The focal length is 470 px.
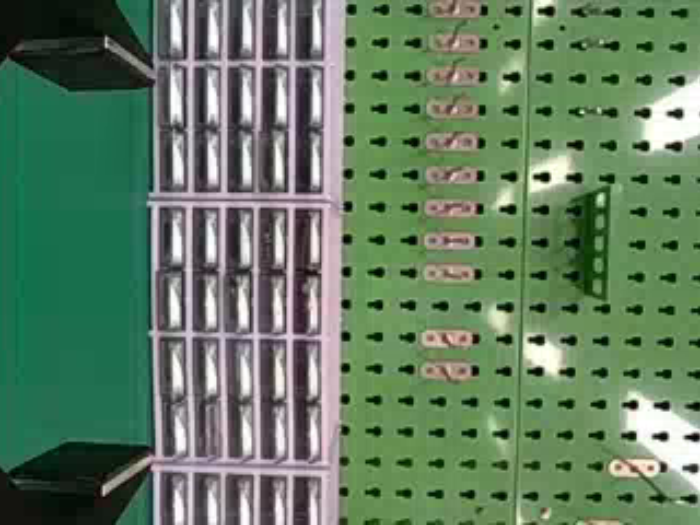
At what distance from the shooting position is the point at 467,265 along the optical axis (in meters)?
0.708

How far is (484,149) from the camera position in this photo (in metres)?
0.701

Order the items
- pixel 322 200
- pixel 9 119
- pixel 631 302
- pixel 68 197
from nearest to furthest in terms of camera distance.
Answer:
1. pixel 9 119
2. pixel 68 197
3. pixel 322 200
4. pixel 631 302

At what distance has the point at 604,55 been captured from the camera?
0.679 m

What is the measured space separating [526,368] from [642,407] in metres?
0.190

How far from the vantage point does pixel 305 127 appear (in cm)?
57.8

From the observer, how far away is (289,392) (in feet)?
1.923

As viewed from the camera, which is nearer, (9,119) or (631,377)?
(9,119)

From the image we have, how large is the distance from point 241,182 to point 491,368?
45.1 centimetres

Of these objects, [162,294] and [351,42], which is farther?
[351,42]

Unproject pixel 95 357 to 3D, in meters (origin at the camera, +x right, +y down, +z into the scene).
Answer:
(-0.273, 0.103, 0.526)

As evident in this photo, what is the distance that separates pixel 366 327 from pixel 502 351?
211 millimetres

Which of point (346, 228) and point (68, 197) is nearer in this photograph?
point (68, 197)

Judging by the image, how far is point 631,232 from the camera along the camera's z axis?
0.683 metres

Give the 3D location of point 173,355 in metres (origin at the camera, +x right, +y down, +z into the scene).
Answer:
(-0.215, 0.115, 0.596)

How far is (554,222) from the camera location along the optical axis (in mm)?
695

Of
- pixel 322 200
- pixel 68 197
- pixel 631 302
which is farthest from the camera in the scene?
pixel 631 302

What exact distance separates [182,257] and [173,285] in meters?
0.036

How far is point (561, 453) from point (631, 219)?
37.6 centimetres

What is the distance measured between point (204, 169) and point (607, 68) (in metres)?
0.595

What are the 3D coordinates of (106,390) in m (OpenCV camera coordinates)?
(-0.269, 0.142, 0.540)

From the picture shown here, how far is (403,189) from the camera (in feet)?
2.347

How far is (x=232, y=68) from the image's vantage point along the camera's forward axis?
1.916 feet
